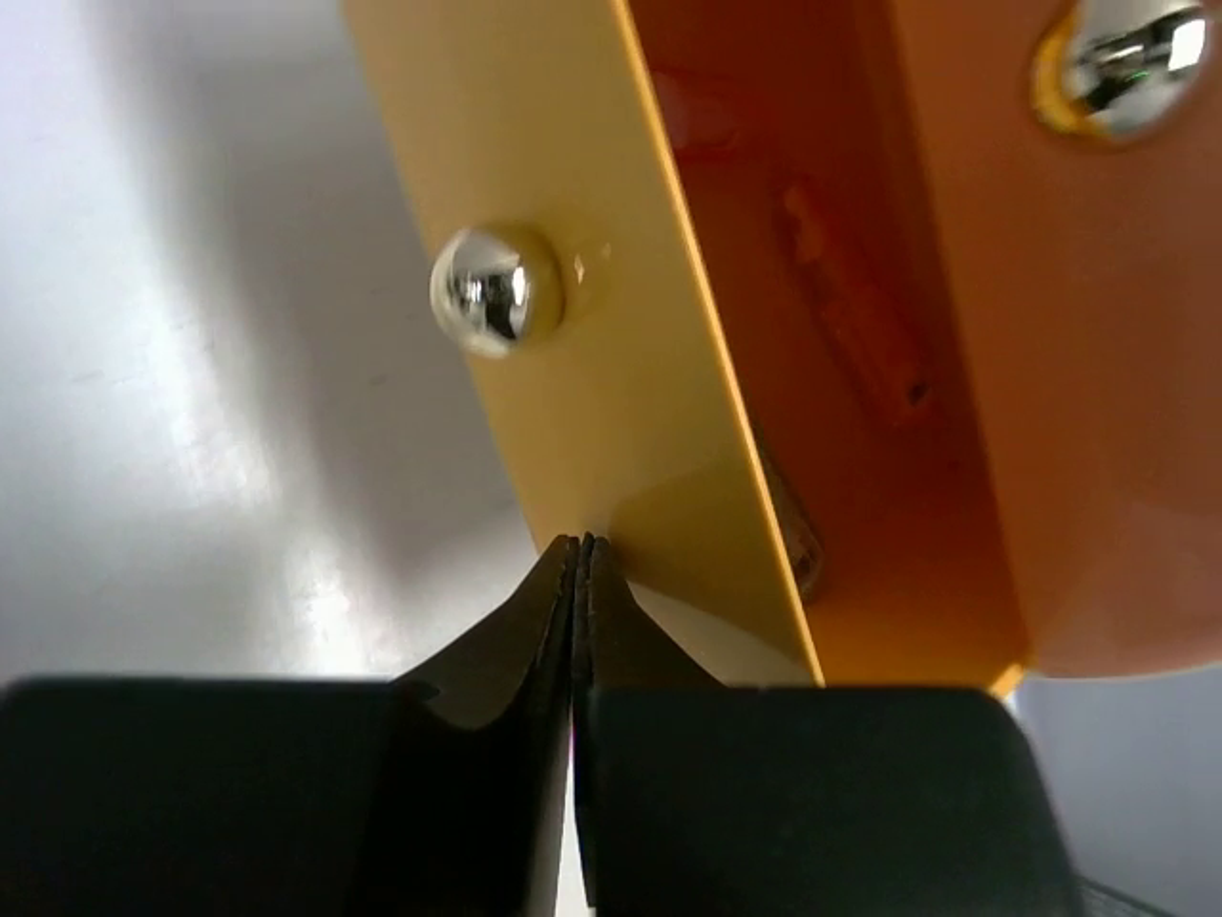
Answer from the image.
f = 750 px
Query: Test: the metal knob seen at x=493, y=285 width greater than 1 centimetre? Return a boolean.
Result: true
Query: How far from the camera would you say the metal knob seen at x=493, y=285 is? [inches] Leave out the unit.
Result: 5
